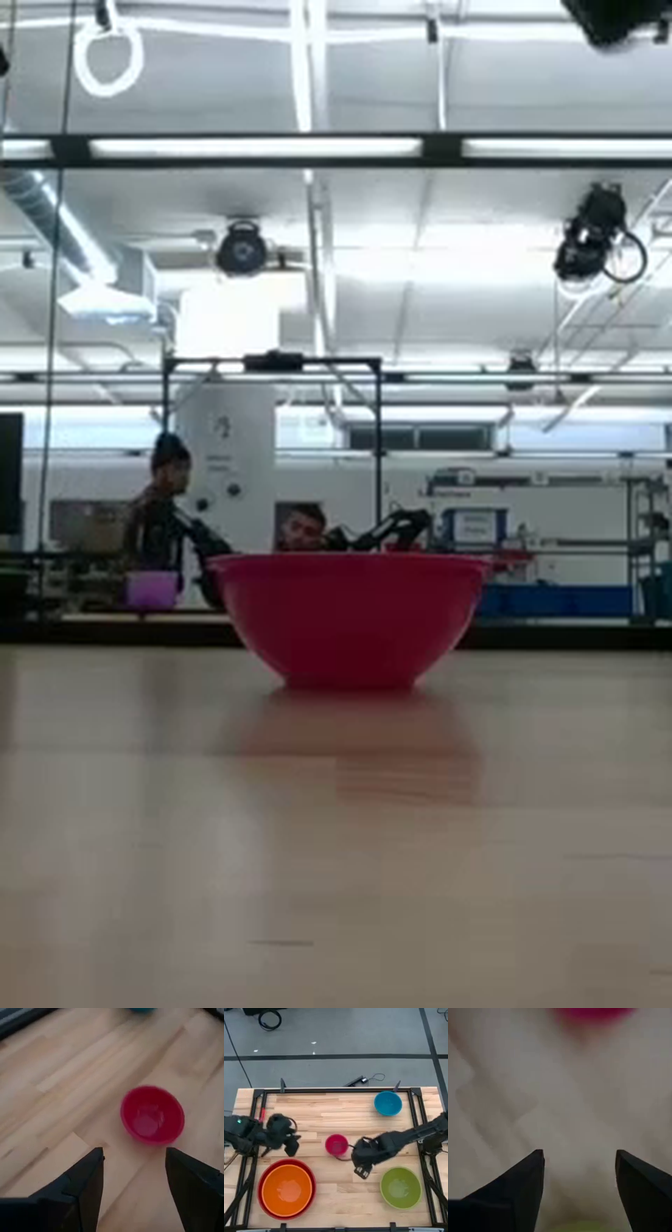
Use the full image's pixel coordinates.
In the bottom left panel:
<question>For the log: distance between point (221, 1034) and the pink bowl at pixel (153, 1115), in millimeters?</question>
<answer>362 mm</answer>
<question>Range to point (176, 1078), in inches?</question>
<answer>18 in</answer>
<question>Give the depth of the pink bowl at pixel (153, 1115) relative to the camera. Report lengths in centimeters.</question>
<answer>39 cm</answer>
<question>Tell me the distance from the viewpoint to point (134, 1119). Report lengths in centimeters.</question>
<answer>39 cm</answer>
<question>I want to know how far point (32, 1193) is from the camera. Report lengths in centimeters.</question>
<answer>32 cm</answer>
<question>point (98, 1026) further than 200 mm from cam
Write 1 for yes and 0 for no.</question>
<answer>1</answer>
